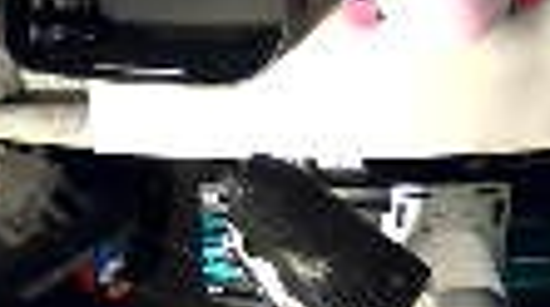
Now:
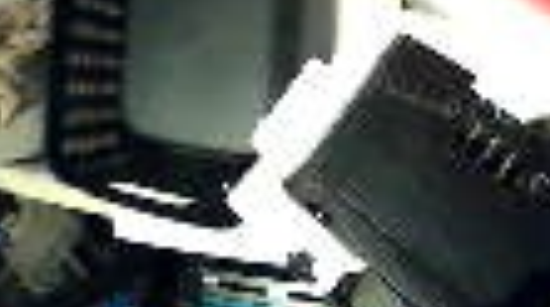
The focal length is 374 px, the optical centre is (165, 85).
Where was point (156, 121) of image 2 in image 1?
[136, 7]
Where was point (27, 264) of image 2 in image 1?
[5, 218]
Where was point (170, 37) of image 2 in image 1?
out of view
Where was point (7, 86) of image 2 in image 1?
out of view
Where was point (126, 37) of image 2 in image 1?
out of view
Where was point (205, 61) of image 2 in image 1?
out of view
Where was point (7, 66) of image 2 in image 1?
out of view
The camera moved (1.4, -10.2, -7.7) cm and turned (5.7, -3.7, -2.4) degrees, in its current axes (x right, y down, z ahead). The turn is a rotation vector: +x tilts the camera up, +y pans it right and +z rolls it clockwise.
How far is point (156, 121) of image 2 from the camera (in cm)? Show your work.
In image 1: (136, 7)
Lens distortion: small
With the camera's turn undone = (136, 7) rotated by (-5.7, 3.7, 2.4) degrees = (163, 45)
Shift in y = 45 − 121 = -76 px
Pixels from centre = 45 − 85 = -40 px
Depth = (focal length × move down − pixels from centre × move ahead) / shift = (374 × (-10.2) − (-40) × (-7.7)) / (-76) = (-3814.8 − 308) / (-76) = -4122.8 / (-76) = 54.2 cm
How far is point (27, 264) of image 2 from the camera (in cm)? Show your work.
In image 1: (5, 218)
Lens distortion: too large to triangulate
Estimated depth ≈ 128.6 cm
